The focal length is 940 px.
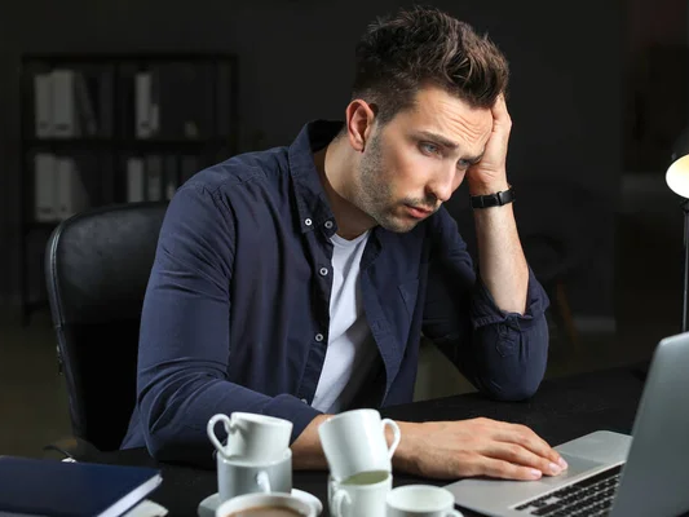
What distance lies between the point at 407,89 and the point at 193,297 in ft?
1.50

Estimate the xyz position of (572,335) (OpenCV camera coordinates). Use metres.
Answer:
(1.02, 0.34, 4.23)

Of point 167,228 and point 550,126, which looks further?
point 550,126

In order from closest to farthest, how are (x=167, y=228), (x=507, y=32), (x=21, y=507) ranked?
(x=21, y=507) < (x=167, y=228) < (x=507, y=32)

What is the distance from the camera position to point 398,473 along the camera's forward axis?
1.09 m

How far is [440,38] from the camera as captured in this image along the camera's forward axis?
4.75 feet

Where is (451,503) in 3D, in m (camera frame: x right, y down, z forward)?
(0.09, 0.21, 0.82)

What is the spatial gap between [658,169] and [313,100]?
1552 millimetres

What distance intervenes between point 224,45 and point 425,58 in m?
2.96

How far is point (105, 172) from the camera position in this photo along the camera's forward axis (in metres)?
4.38

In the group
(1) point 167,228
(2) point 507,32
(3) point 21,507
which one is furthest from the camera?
(2) point 507,32

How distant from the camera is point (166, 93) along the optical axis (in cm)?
416

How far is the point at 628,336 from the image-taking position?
4.25 meters

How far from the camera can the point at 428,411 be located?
1.35 metres

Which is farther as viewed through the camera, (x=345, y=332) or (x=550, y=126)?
(x=550, y=126)

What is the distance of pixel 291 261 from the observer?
1479 mm

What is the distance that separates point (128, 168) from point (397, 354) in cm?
286

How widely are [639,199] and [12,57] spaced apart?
3.00 meters

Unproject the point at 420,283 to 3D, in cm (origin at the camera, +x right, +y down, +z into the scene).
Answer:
(13, 4, 163)

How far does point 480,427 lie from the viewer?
1137 millimetres

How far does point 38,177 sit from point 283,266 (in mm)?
3169

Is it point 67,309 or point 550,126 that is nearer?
point 67,309

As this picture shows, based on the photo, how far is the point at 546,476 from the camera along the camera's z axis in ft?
3.51
